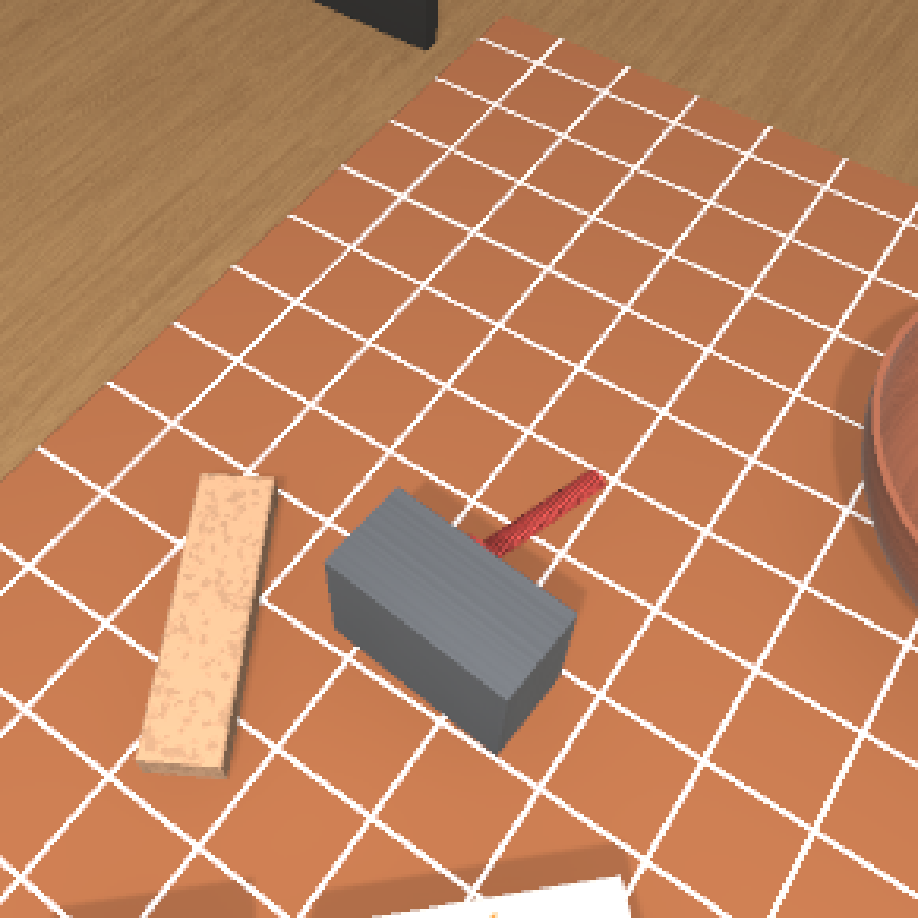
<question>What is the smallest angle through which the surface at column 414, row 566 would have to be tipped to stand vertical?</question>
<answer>90 deg.</answer>
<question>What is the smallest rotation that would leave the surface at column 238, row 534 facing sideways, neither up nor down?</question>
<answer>90 deg.</answer>
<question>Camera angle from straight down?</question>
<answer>33 deg.</answer>
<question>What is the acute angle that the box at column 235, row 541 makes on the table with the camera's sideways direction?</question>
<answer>86 deg.</answer>
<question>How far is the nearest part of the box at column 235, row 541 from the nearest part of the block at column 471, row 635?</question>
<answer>24 mm.</answer>
